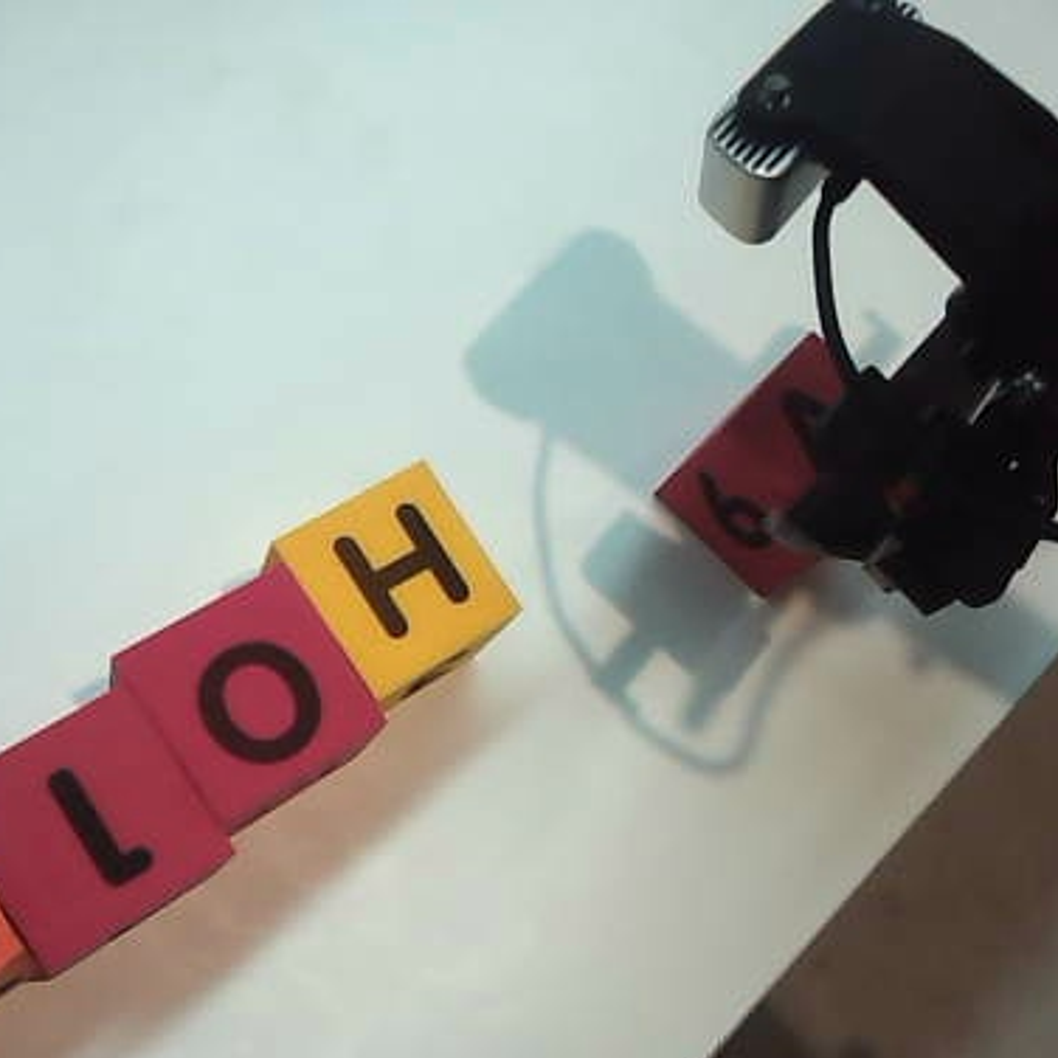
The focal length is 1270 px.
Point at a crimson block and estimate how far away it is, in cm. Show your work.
Position in the image: (83, 823)
Edges: (29, 738), (142, 916)
Apparent span = √((142 − 29)² + (916 − 738)²) = 211 px
True span ≈ 5.0 cm
Depth = focal length × true span ÷ apparent span = 1270 × 5.0 ÷ 211 = 30.1 cm
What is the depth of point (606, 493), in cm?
42.1
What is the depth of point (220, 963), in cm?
35.1
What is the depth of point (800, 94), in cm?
29.2
